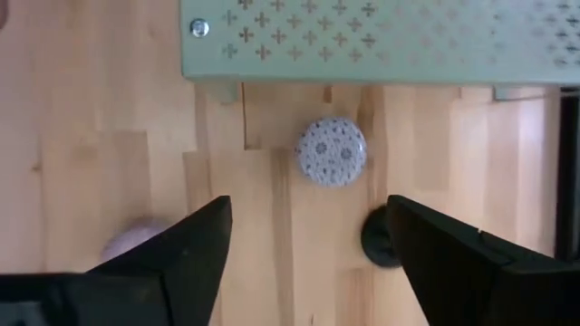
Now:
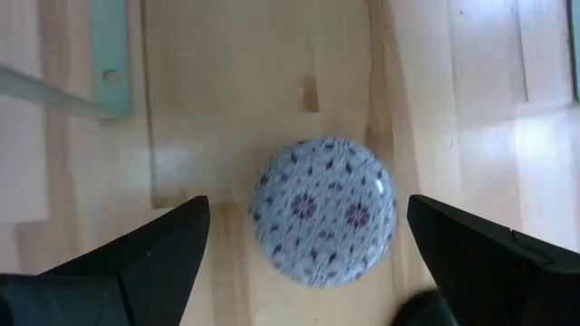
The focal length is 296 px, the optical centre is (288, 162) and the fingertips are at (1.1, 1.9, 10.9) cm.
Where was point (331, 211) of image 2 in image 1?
[334, 151]
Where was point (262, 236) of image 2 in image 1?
[301, 160]
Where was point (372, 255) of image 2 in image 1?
[352, 173]
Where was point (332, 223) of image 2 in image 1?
[334, 156]
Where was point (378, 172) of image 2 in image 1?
[357, 134]
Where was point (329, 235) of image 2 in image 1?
[332, 162]
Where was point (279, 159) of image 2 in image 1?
[310, 125]
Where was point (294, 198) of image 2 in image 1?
[317, 144]
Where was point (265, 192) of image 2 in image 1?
[303, 140]
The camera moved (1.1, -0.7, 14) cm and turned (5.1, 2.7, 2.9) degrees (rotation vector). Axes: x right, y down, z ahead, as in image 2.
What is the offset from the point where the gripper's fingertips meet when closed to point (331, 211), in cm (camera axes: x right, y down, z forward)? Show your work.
Match in image 1: (334, 151)
Lens distortion: small
Without the rotation = (334, 151) rotated by (-5.1, -2.7, -2.9) degrees = (320, 175)
Parallax in y = 175 - 211 = -36 px
Pixels from centre = 175 - 162 = 13 px
Depth = (focal length * move down - pixels from centre * move ahead) / parallax = (296 * (-0.7) - 13 * 14) / (-36) = (-207.2 - 182) / (-36) = -389.2 / (-36) = 10.8 cm
Right of the camera = (x - centre x) * depth / focal length = (331 - 288) * 10.8 / 296 = 1.6 cm
Down from the camera = (y - centre y) * depth / focal length = (211 - 162) * 10.8 / 296 = 1.8 cm
Offset = (right, down, depth) - fingertips = (1.6, 1.8, 10.8) - (1.1, 1.9, 10.9) = (0.5, -0.1, -0.1) cm
Between the fingers? yes
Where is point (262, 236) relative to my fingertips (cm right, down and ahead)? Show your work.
Match in image 1: (301, 160)
Lens distortion: small
Without the rotation = (301, 160) rotated by (-5.1, -2.7, -2.9) degrees = (288, 186)
Parallax in y = 186 - 236 = -50 px
Pixels from centre = 186 - 162 = 24 px
Depth = (focal length * move down - pixels from centre * move ahead) / parallax = (296 * (-0.7) - 24 * 14) / (-50) = (-207.2 - 336) / (-50) = -543.2 / (-50) = 10.9 cm
Right of the camera = (x - centre x) * depth / focal length = (262 - 288) * 10.9 / 296 = -1.0 cm
Down from the camera = (y - centre y) * depth / focal length = (236 - 162) * 10.9 / 296 = 2.7 cm
Offset = (right, down, depth) - fingertips = (-1.0, 2.7, 10.9) - (1.1, 1.9, 10.9) = (-2.1, 0.8, 0.0) cm
Between the fingers? maybe
